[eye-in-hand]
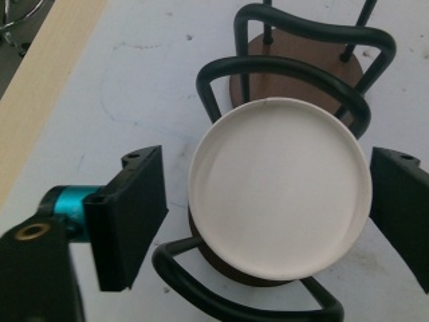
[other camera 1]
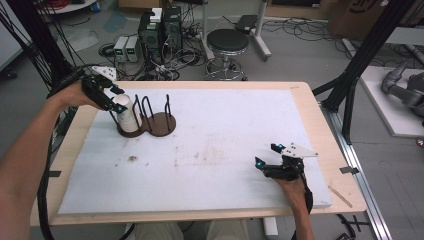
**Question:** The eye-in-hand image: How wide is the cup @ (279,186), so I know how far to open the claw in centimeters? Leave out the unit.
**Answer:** 4.6

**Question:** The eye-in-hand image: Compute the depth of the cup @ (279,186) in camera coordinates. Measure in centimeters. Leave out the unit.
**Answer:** 7.6

